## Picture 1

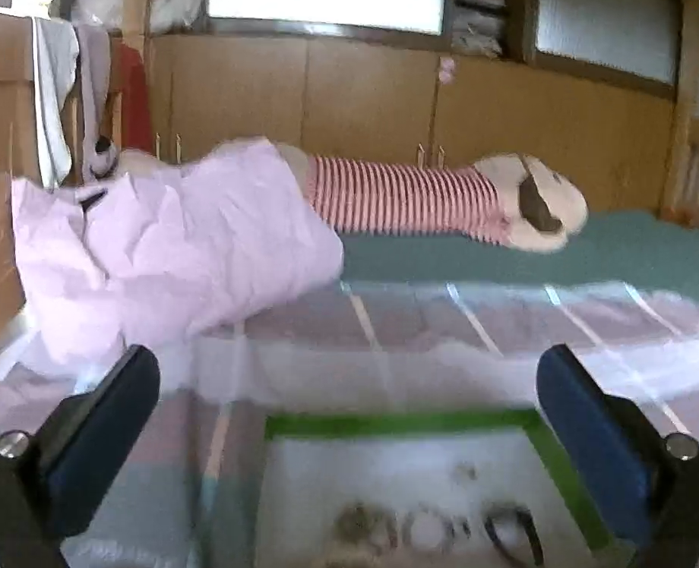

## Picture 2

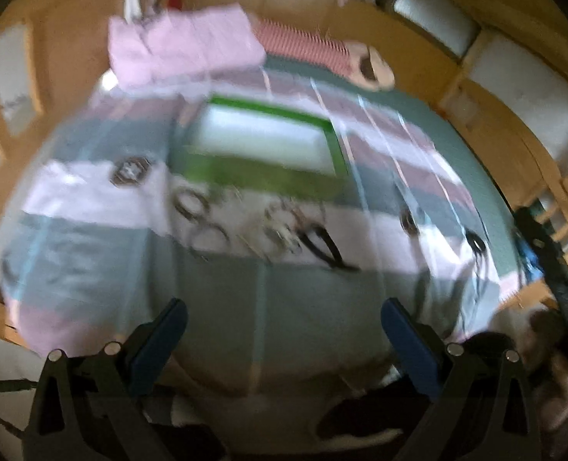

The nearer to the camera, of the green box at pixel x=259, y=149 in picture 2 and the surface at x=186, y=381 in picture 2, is the surface at x=186, y=381 in picture 2.
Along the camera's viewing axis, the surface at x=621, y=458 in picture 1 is 7 cm out.
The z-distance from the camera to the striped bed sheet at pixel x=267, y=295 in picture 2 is 32 cm.
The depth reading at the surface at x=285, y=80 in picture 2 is 74 cm.
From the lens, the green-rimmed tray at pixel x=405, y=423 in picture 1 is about 45 cm away.
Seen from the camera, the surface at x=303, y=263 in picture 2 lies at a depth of 36 cm.
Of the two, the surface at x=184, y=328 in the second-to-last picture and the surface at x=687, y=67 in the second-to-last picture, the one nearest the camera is the surface at x=184, y=328 in the second-to-last picture.
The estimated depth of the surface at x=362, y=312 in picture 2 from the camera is 34 cm.
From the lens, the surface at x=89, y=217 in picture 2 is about 28 cm away.
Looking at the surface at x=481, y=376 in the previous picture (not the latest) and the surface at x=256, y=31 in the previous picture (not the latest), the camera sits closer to the surface at x=481, y=376 in the previous picture (not the latest).
